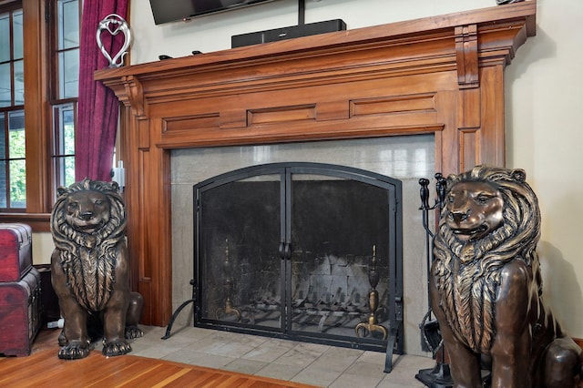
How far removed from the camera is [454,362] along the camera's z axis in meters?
1.88

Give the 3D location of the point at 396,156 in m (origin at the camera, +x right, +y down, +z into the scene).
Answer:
(0.55, -0.20, 2.55)

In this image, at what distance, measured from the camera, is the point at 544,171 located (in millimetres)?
2305

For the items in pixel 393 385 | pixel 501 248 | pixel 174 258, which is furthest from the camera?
pixel 174 258

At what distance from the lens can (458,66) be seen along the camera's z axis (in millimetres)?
2262

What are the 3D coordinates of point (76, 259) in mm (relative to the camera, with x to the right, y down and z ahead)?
(-1121, 339, 2523)

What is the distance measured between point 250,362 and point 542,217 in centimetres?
159

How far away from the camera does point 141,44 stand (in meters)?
3.24

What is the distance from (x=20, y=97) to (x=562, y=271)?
13.1 ft

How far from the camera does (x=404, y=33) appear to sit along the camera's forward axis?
2.26m

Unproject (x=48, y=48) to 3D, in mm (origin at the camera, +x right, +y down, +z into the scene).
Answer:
(-1870, -1119, 3734)

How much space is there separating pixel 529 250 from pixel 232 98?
5.87ft

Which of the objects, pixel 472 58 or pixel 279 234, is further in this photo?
pixel 279 234

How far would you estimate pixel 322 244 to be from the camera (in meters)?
2.72

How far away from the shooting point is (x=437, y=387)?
2.08 meters

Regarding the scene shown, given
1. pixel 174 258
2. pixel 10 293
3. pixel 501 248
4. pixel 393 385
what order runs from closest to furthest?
pixel 501 248 < pixel 393 385 < pixel 10 293 < pixel 174 258

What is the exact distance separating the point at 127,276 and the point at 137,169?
2.66 feet

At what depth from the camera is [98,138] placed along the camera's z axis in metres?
3.17

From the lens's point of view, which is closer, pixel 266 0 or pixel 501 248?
pixel 501 248

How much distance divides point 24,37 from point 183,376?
9.89 ft

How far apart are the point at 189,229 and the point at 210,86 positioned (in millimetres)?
907

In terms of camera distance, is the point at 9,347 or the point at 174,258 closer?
the point at 9,347

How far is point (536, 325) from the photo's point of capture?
179 centimetres
